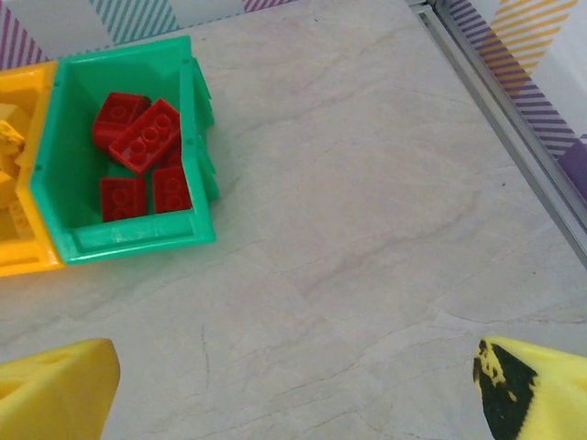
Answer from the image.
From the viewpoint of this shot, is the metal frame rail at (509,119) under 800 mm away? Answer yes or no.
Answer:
yes
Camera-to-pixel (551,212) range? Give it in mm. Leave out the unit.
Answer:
302
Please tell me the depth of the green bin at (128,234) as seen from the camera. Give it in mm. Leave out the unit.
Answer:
276
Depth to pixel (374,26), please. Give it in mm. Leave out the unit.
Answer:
418
